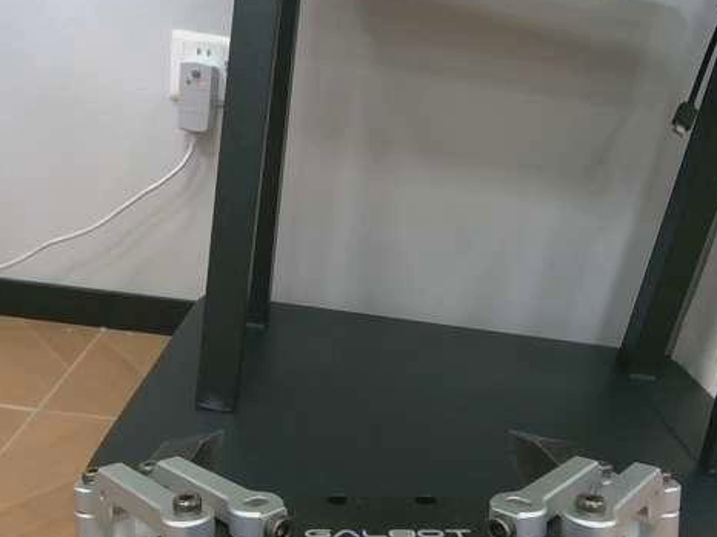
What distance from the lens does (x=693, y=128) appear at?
0.733 meters

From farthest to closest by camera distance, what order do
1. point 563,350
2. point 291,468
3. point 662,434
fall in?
point 563,350
point 662,434
point 291,468

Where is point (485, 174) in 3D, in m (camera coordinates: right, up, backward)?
(0.177, 0.131, -0.861)

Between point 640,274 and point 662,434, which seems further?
point 640,274

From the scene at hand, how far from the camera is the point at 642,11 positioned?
31.43 inches

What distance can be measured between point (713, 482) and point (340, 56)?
0.657 metres

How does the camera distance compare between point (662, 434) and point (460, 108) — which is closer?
point (662, 434)

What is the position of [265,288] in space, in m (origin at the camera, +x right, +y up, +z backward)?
(-0.121, -0.027, -0.776)

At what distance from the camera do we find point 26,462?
1.992 feet

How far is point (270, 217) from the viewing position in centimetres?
74.5

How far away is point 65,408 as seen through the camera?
2.311ft

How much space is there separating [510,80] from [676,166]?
0.885ft

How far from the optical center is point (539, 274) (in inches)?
35.93

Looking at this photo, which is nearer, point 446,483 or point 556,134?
point 446,483

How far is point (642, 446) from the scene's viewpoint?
65.3 cm

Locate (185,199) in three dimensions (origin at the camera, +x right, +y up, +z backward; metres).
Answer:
(-0.247, 0.098, -0.857)

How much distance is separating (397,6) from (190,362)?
0.514 m

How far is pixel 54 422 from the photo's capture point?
2.216ft

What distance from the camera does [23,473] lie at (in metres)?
0.592

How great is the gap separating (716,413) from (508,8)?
0.540 meters

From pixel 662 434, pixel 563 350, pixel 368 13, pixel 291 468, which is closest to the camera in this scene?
pixel 291 468

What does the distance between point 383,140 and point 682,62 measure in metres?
0.404

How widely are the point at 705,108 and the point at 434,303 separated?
1.393 feet
